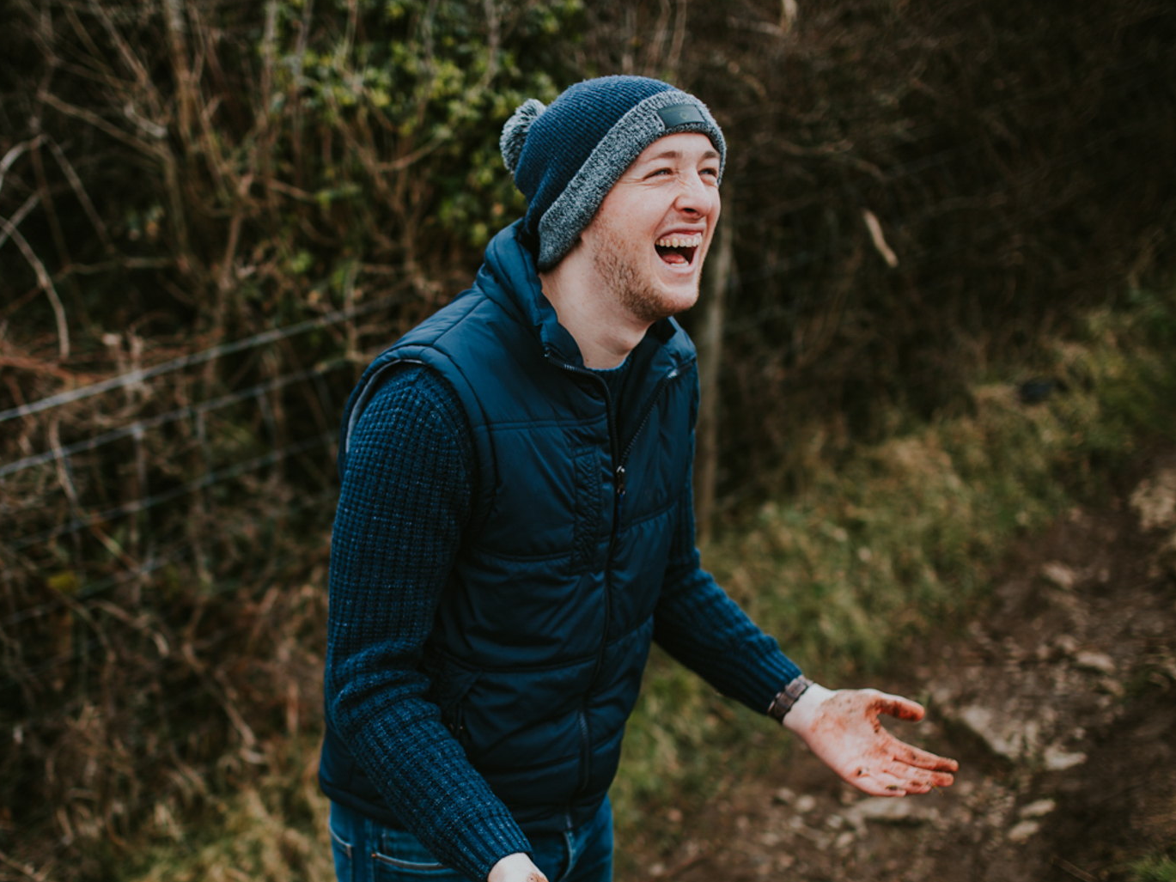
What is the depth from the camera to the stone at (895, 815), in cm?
359.6
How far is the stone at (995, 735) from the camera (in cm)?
374.6
